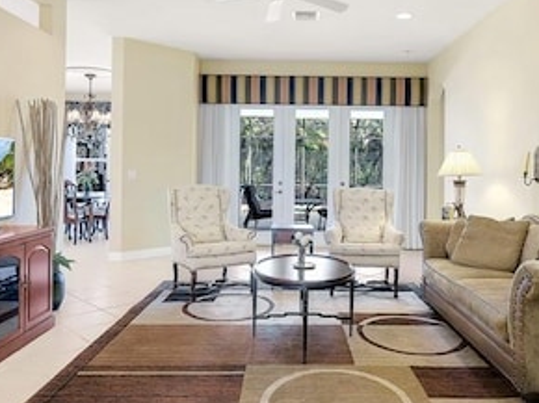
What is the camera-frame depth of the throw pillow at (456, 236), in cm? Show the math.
Edge pixels: (463, 219), (447, 257)
Actual size across the view ≈ 37.5 cm
Size in the image = √((463 - 447)² + (257 - 219)²) = 41 px
Focal length ≈ 500 px
Depth = focal length · actual size / size in the image = 500 · 37.5 / 41 = 457.3 cm
